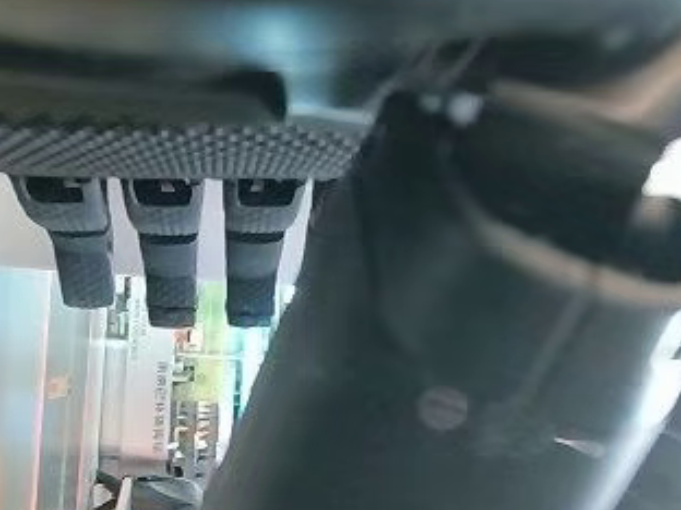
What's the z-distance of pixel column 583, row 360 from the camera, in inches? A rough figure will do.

2 in

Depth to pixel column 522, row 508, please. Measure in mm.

61 mm

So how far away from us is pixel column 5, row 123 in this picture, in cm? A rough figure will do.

6 cm

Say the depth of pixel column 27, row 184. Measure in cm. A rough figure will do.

11 cm

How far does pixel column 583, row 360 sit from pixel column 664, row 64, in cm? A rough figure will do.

2 cm

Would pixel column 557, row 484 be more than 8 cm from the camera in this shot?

Nope

